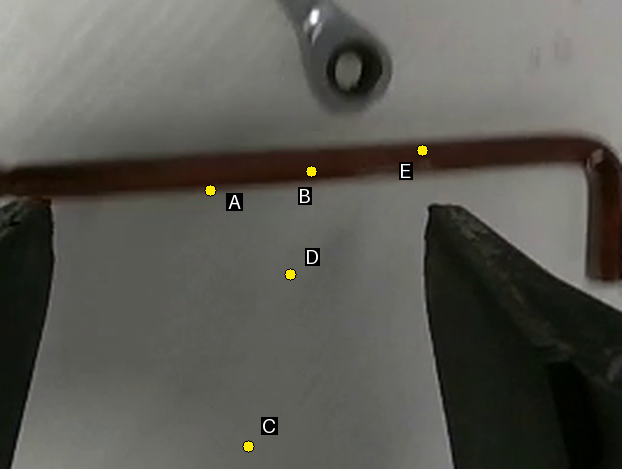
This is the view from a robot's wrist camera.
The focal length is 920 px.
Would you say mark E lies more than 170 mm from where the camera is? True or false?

true

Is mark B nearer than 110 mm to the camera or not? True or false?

false

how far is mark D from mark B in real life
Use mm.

26 mm

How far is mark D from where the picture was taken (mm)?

222 mm

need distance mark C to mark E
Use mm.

84 mm

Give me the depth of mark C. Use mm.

230 mm

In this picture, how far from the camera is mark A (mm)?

209 mm

